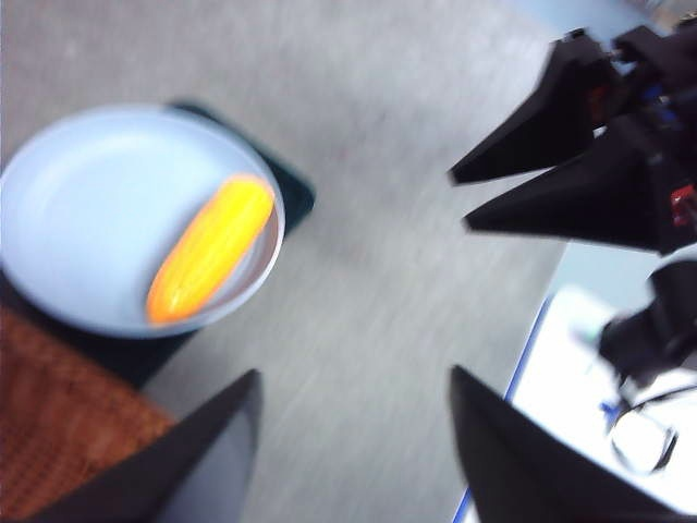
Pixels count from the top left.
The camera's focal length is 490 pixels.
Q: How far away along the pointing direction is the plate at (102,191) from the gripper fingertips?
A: Approximately 29.4 cm
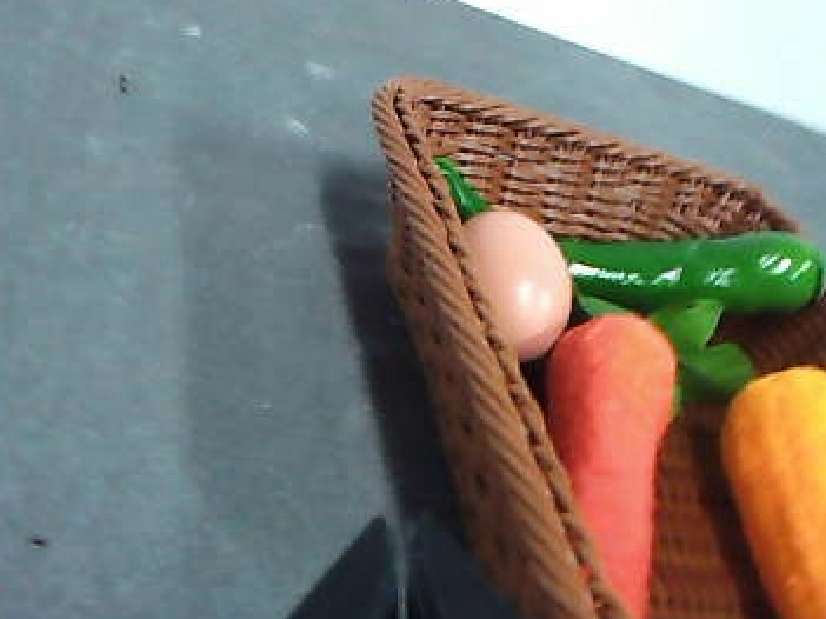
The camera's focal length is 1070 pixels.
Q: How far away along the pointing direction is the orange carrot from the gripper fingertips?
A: Approximately 19.2 cm
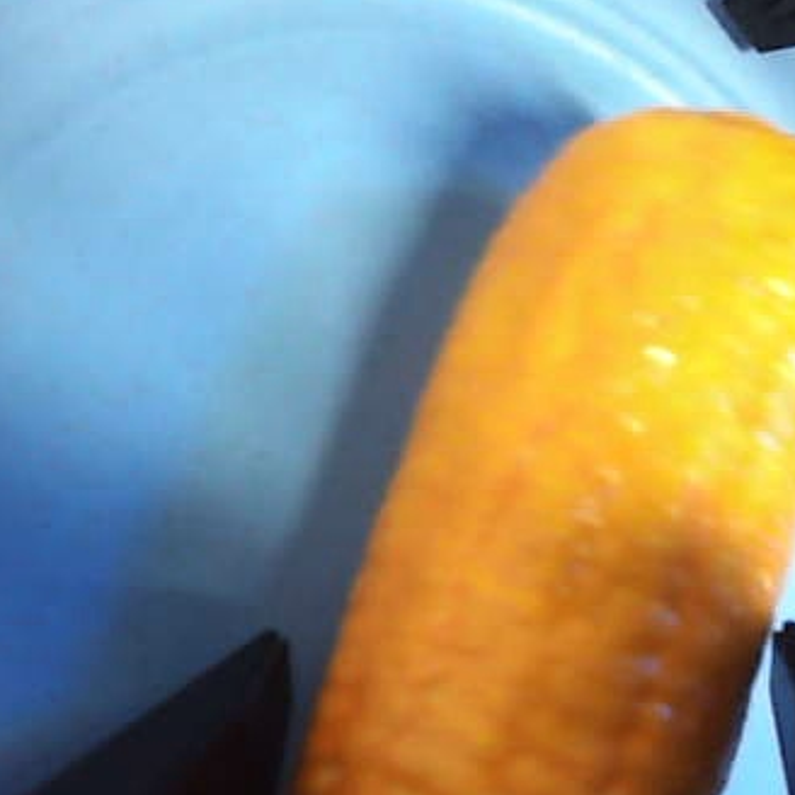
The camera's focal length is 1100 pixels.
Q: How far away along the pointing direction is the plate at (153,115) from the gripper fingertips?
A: Approximately 3.5 cm
